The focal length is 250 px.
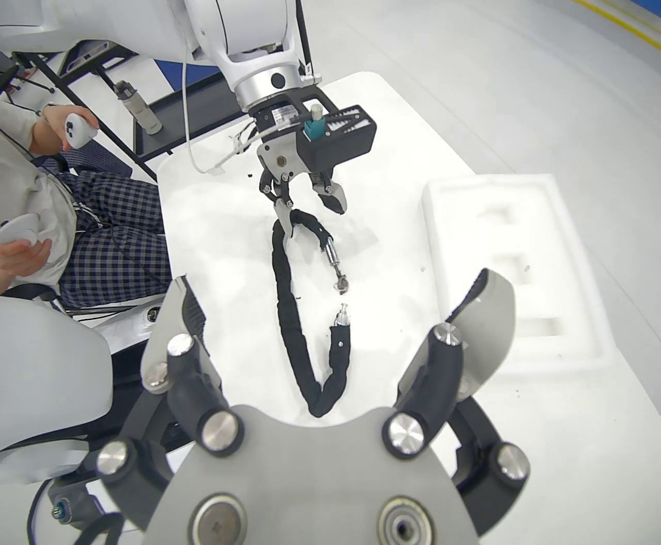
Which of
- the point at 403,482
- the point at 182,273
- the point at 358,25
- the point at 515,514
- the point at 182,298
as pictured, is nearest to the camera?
the point at 403,482

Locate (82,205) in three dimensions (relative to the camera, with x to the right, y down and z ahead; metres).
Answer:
(-0.634, -0.153, 0.620)

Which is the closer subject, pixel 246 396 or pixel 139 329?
pixel 246 396

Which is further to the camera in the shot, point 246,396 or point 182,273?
point 182,273

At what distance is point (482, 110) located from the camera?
1.30m

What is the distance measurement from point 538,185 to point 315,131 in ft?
1.36

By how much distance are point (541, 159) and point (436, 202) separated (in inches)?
48.66

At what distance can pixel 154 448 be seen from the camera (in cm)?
7.1

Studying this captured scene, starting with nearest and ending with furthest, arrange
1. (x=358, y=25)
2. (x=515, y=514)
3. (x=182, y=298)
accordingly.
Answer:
1. (x=182, y=298)
2. (x=515, y=514)
3. (x=358, y=25)

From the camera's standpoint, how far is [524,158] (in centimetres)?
115.1

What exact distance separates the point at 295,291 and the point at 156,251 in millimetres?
483

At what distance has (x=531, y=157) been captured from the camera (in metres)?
1.15

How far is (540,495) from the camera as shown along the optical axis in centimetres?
26.9

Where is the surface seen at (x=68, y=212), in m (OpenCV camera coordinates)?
(-0.632, -0.127, 0.579)

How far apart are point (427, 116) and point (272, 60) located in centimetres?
142.2

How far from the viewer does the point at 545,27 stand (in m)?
1.52

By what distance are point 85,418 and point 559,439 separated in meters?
0.65

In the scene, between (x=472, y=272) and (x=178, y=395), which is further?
(x=472, y=272)

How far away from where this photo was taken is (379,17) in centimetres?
180.6

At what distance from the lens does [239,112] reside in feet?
3.06

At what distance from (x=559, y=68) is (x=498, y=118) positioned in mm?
697

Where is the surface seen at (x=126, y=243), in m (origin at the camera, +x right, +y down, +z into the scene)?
(-0.523, -0.054, 0.644)

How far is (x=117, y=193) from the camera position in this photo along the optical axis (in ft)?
2.27
